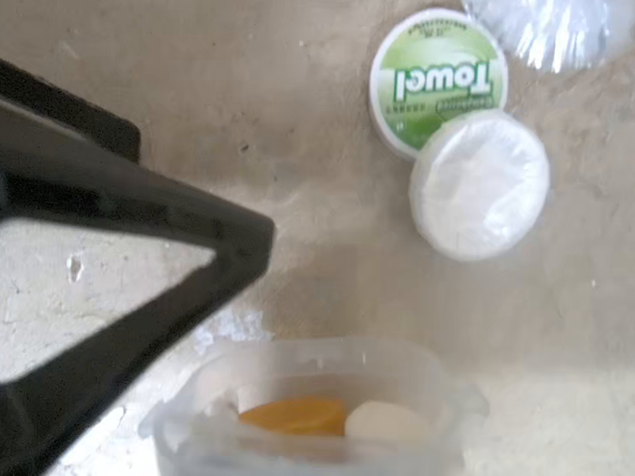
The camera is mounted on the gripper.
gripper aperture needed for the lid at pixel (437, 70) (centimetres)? approx. 4.6 cm
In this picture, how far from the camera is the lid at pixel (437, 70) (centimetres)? approx. 14.7 cm
